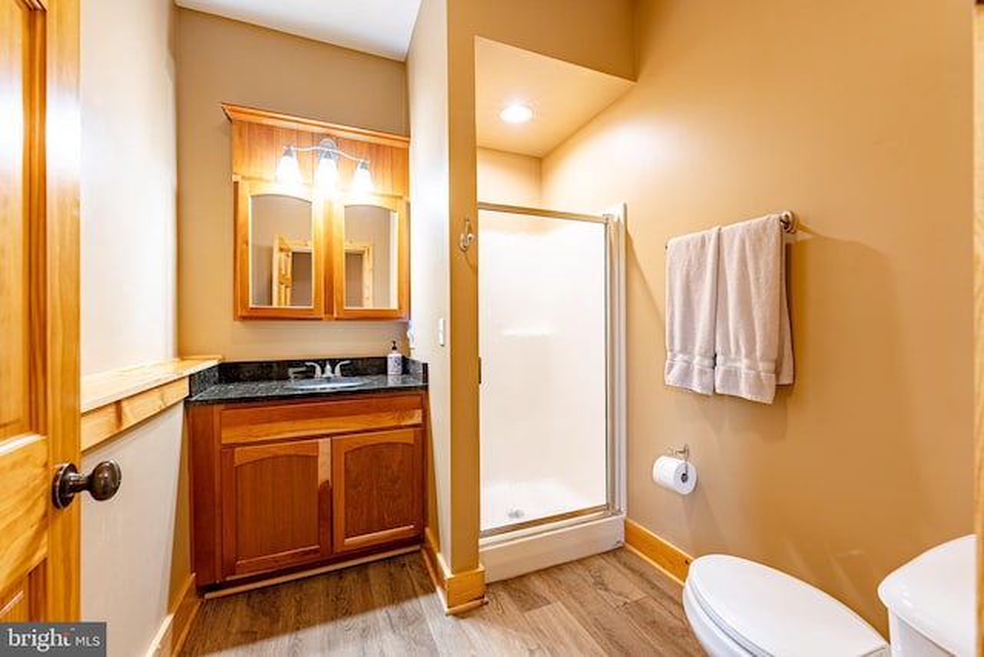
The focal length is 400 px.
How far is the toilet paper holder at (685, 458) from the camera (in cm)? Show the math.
Edge pixels: (672, 451), (686, 481)
Actual size ≈ 15.0 cm
Size in pixels = √((686 − 672)² + (481 − 451)²) = 33 px
Depth = focal length × actual size ÷ size in pixels = 400 × 15.0 ÷ 33 = 181.8 cm
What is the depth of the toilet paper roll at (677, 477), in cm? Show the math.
Edge pixels: (653, 465), (696, 482)
Actual size ≈ 20.3 cm
Size in pixels = √((696 − 653)² + (482 − 465)²) = 46 px
Depth = focal length × actual size ÷ size in pixels = 400 × 20.3 ÷ 46 = 176.5 cm
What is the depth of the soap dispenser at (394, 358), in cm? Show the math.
Edge pixels: (394, 340), (394, 377)
Actual size ≈ 22.9 cm
Size in pixels = 377 − 340 = 37 px
Depth = focal length × actual size ÷ size in pixels = 400 × 22.9 ÷ 37 = 247.6 cm
